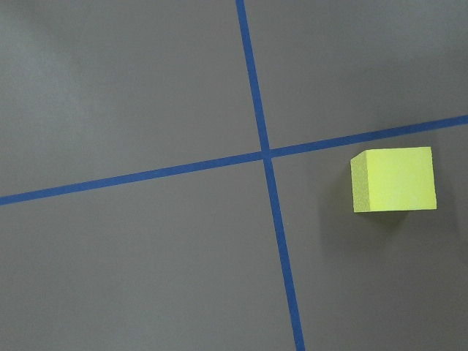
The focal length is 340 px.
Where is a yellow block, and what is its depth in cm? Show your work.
Location: (392, 179)
Edge pixels: (352, 181), (433, 177)
Size in the image = √((433 - 352)² + (181 - 177)²) = 81 px
Actual size ≈ 7.9 cm
Depth = focal length × actual size / size in the image = 340 × 7.9 / 81 = 33.2 cm
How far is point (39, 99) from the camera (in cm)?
43.0
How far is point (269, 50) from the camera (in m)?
0.412
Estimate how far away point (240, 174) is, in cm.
40.1
